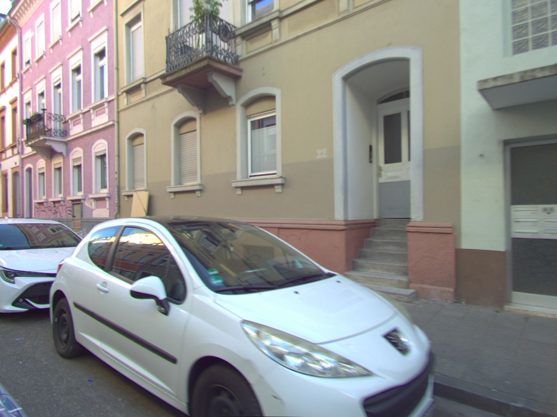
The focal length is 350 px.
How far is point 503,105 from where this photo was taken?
4.65m

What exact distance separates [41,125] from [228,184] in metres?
10.6

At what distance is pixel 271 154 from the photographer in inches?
293

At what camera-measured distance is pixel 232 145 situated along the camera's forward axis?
25.7 feet

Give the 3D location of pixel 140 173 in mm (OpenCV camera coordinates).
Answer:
(-4312, -1059, 10662)

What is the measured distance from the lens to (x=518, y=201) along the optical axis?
4.74 m

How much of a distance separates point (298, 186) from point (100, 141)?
28.8 ft

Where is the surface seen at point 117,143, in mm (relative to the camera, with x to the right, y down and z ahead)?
(-5303, -2094, 11186)

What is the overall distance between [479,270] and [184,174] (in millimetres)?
7086

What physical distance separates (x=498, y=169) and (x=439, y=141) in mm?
846

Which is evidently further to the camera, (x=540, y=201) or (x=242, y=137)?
(x=242, y=137)

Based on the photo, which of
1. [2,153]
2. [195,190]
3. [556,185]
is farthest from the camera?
[2,153]

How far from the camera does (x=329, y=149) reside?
6246mm

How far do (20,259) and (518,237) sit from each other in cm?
692

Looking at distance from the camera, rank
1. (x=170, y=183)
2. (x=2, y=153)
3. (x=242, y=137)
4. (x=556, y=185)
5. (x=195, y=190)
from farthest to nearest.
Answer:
(x=2, y=153)
(x=170, y=183)
(x=195, y=190)
(x=242, y=137)
(x=556, y=185)

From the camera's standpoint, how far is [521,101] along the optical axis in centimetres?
453

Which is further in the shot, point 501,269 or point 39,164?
point 39,164

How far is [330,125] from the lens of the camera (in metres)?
6.24

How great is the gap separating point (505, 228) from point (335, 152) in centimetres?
275

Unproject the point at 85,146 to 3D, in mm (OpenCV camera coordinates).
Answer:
(-7372, -2309, 12893)

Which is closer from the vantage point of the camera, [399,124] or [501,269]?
[501,269]

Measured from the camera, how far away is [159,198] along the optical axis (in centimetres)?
973

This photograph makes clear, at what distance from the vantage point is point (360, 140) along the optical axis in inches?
260
